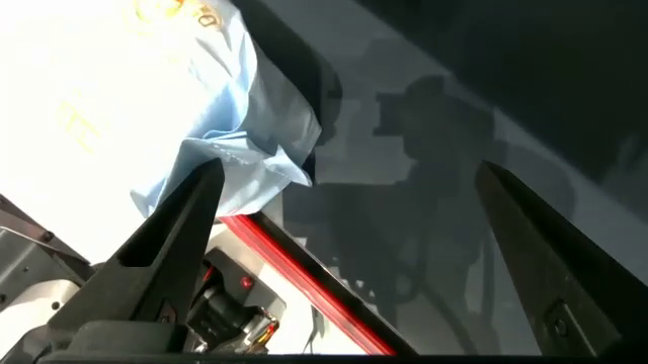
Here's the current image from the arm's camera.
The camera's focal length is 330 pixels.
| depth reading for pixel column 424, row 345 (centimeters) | 18 |
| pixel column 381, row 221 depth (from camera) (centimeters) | 19 |
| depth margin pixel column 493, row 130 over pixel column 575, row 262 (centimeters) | 11 |
